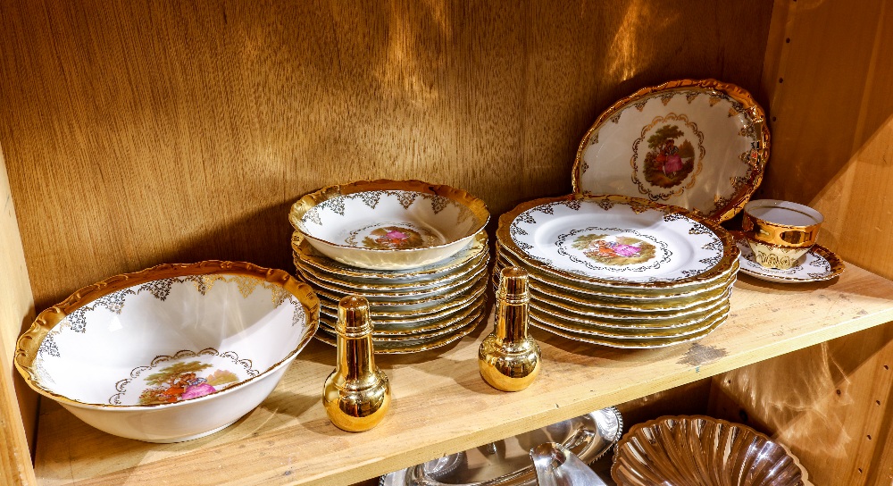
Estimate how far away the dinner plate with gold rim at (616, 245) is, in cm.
81.6
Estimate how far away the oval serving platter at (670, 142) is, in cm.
98.8
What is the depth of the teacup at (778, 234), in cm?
88.1
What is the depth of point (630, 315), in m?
0.70
